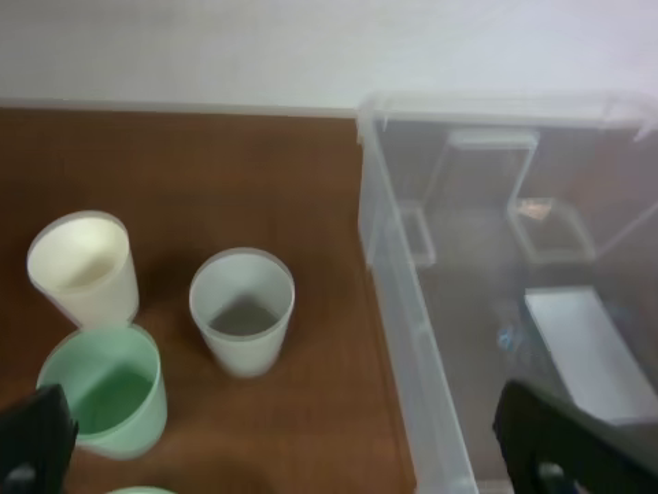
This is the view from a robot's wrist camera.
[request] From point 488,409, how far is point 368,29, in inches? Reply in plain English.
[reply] The Euclidean distance from point 488,409 to point 368,29 measures 17.0 inches.
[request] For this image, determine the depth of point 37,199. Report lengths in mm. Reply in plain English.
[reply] Point 37,199 is at a depth of 471 millimetres.
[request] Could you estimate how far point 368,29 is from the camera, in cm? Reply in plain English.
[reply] Point 368,29 has a depth from the camera of 53.5 centimetres.
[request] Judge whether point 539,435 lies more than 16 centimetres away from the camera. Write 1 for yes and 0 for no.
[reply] 0
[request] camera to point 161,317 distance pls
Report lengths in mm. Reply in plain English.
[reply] Along the camera's viewing axis, point 161,317 is 394 millimetres out.
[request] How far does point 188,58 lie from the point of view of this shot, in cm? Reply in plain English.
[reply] The camera sees point 188,58 at a depth of 54.6 centimetres.
